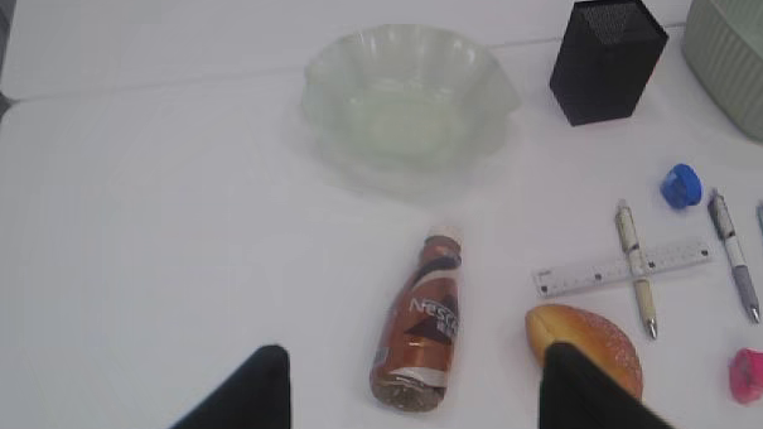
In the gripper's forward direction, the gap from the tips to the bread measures 12.3 inches.
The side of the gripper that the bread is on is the right.
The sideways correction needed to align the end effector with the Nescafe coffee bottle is 0.2 inches to the right.
